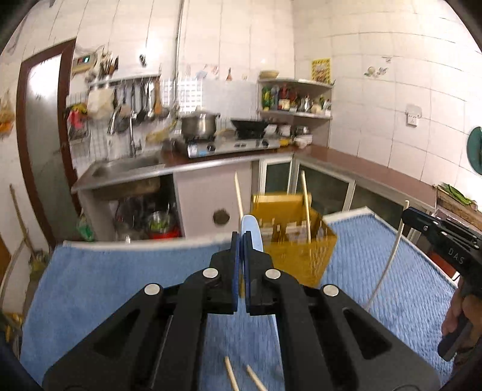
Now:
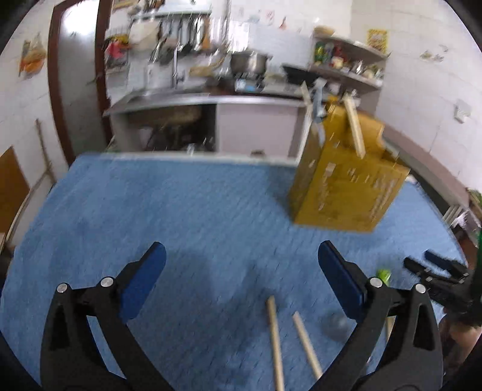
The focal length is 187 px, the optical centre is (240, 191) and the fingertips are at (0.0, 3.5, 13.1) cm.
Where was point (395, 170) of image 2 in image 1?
[323, 241]
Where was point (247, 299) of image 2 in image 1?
[208, 361]
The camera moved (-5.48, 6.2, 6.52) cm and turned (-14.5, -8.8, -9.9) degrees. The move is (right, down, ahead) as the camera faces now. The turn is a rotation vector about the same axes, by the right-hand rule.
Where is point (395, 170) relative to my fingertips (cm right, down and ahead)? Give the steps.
Same point in image 1: (323, 241)
Lens distortion: too large to triangulate
Depth by eye ≈ 18.4 cm
Right of the camera ≈ 20.7 cm
Down from the camera ≈ -2.9 cm
From the fingertips = (right, down, depth) − fingertips = (20.7, -2.9, 18.4) − (0.0, 3.5, 13.1) = (20.7, -6.4, 5.3) cm
Would the fingertips close on that exact spot? no
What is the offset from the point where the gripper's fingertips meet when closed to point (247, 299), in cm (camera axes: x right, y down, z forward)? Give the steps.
Same point in image 1: (208, 361)
Lens distortion: too large to triangulate
Depth by eye ≈ 17.3 cm
Right of the camera ≈ 0.7 cm
Down from the camera ≈ 11.4 cm
From the fingertips = (right, down, depth) − fingertips = (0.7, 11.4, 17.3) − (0.0, 3.5, 13.1) = (0.7, 7.9, 4.2) cm
Would the fingertips close on that exact spot? no
